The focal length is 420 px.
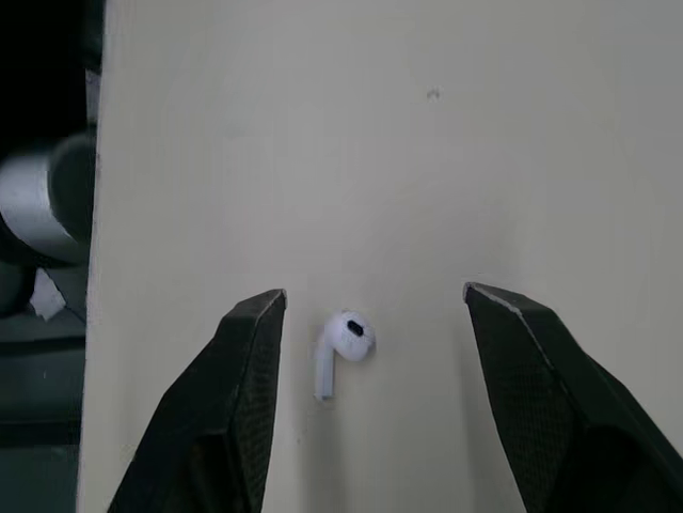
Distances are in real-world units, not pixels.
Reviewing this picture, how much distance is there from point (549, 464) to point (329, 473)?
3.41 inches

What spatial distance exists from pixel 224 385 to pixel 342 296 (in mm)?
78

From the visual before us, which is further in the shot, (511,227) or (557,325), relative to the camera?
(511,227)

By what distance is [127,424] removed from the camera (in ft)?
0.462

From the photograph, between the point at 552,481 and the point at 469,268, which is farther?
the point at 469,268

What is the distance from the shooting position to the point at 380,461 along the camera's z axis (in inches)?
5.23

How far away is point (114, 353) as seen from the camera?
144 millimetres

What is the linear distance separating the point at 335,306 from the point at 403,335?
0.080 feet

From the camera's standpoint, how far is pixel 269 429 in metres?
0.080

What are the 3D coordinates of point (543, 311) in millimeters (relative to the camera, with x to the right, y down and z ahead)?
(37, 10, 76)

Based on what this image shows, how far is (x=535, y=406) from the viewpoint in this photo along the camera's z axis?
0.220 feet

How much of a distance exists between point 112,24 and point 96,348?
122mm

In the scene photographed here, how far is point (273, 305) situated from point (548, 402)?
56mm

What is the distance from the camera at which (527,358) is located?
7.0 cm

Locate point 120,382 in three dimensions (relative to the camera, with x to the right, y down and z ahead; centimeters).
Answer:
(-7.6, 4.2, 14.2)

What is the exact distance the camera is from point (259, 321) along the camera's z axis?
0.078m

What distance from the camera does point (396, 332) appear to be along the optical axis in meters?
0.136

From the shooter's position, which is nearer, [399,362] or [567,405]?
[567,405]

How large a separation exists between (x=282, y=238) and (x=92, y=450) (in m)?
0.097

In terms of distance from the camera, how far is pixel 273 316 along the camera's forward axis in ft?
0.300

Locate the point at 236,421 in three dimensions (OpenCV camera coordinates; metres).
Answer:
(-0.016, 0.024, 0.061)
